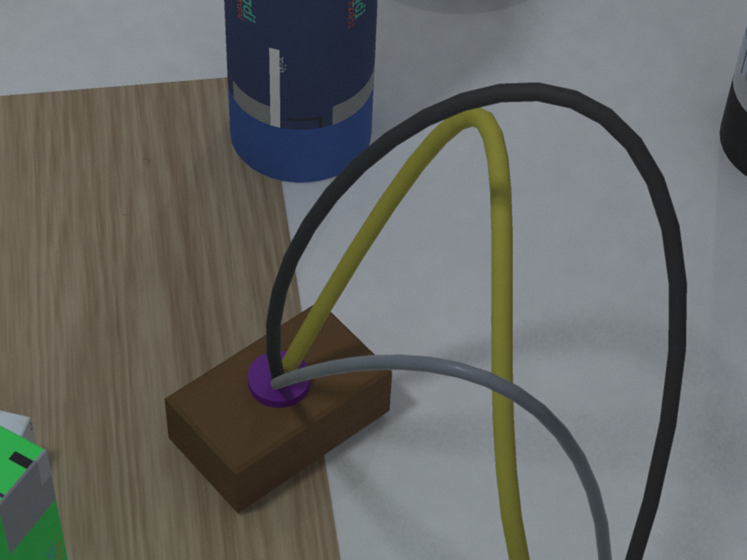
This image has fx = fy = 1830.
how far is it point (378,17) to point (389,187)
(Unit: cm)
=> 30.4
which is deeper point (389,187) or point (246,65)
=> point (246,65)
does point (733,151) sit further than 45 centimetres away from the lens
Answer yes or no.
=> yes
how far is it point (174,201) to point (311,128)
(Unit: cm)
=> 8.2
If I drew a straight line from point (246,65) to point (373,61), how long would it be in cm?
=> 6.7
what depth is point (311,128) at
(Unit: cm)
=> 92.5
